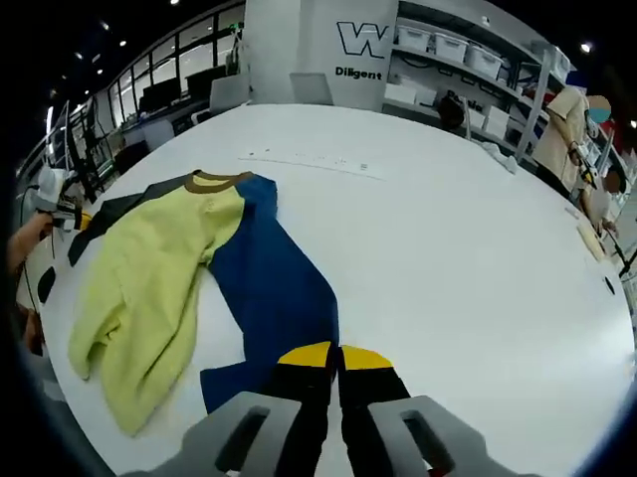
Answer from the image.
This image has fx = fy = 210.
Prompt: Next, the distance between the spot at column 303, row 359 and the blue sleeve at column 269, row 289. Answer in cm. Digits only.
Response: 9.1

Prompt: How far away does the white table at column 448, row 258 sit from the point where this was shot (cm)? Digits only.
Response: 22.7

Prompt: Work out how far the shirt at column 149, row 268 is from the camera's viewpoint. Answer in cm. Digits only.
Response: 18.3

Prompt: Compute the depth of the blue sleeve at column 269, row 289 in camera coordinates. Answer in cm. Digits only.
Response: 16.8

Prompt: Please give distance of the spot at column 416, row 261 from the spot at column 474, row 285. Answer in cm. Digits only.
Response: 8.0

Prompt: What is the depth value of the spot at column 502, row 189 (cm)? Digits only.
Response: 39.6

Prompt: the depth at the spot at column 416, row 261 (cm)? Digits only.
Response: 22.2

